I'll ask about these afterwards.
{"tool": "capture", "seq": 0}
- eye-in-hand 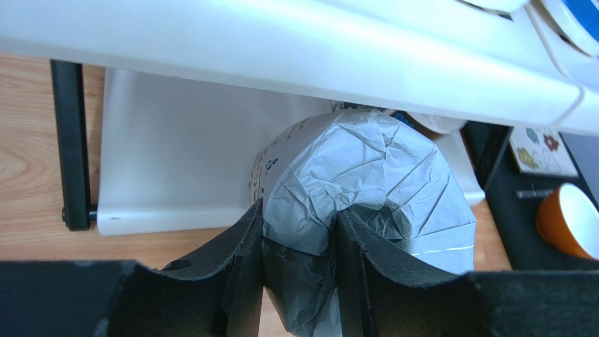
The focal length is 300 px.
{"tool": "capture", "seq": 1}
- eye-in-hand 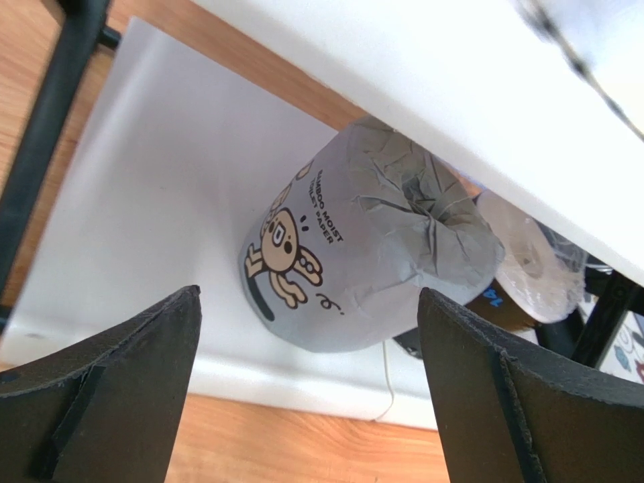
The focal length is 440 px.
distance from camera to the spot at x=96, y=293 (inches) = 8
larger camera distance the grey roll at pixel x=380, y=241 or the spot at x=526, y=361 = grey roll at pixel x=380, y=241
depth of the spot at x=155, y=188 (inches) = 10
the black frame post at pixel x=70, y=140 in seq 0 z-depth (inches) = 8
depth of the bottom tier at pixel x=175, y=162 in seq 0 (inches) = 10
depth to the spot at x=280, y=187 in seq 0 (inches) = 5
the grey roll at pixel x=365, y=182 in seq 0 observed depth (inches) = 5
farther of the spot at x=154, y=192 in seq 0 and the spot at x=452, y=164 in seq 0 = spot at x=452, y=164 in seq 0
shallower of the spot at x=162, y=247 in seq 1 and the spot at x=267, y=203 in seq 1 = spot at x=162, y=247 in seq 1
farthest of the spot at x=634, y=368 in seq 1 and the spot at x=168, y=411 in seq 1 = spot at x=634, y=368 in seq 1
